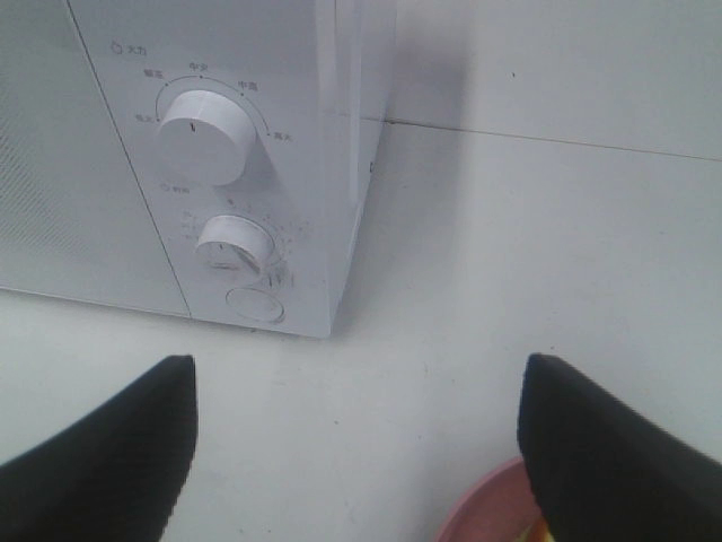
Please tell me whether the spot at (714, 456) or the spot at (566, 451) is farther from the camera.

That would be the spot at (714, 456).

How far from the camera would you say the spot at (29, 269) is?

It's 36.2 cm away.

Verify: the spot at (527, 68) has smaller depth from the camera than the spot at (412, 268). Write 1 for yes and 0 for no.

0

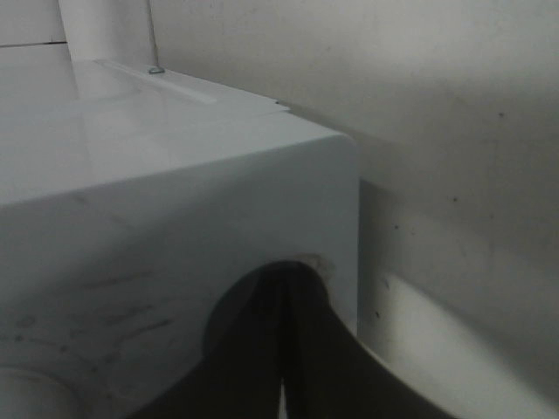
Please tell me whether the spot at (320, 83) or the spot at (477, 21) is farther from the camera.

That would be the spot at (320, 83).

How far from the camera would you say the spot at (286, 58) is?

It's 16.4 cm away.

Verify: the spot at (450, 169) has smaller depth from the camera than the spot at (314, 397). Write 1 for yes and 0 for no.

0

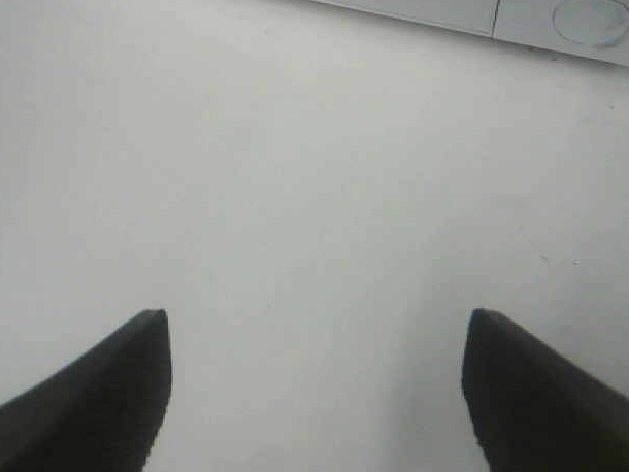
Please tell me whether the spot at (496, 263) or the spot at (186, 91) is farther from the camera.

That would be the spot at (186, 91).

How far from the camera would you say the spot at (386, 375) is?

It's 27.7 cm away.

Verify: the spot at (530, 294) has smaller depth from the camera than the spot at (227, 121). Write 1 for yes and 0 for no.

1

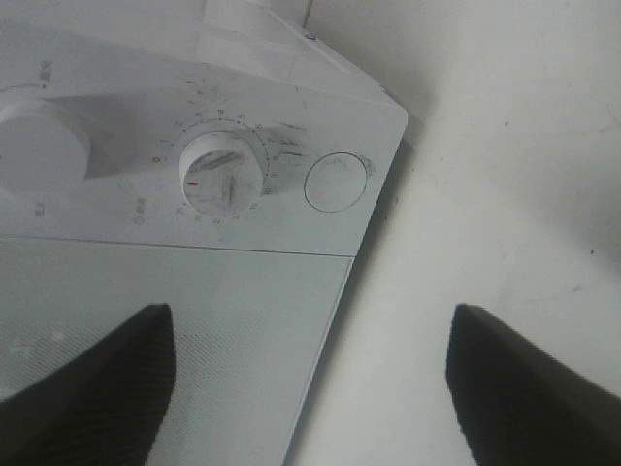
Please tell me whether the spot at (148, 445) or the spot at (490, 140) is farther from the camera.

That would be the spot at (490, 140).

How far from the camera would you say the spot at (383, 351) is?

It's 28.3 cm away.

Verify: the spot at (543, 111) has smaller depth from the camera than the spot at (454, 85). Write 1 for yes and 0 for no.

1

